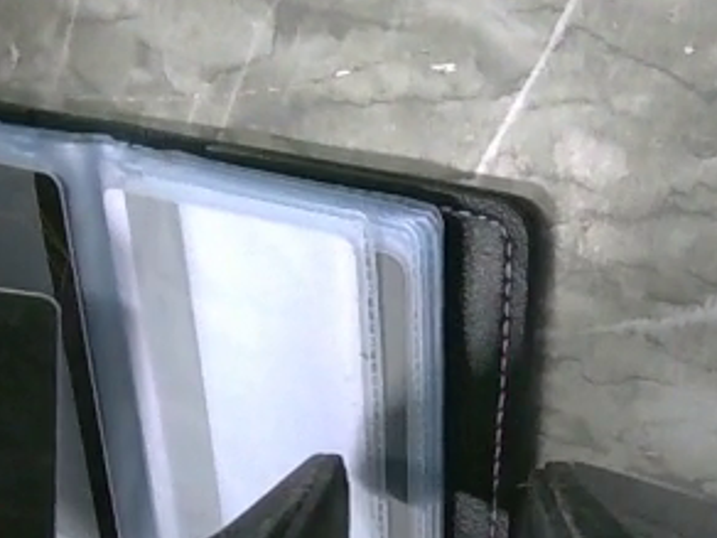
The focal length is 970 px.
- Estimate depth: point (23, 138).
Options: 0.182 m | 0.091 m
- 0.182 m
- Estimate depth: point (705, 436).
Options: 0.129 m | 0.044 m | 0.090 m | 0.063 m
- 0.129 m
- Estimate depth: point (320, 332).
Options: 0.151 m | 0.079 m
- 0.151 m
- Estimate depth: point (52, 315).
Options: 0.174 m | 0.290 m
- 0.174 m
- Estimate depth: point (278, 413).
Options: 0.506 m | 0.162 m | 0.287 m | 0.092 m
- 0.162 m
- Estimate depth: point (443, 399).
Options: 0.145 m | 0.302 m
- 0.145 m
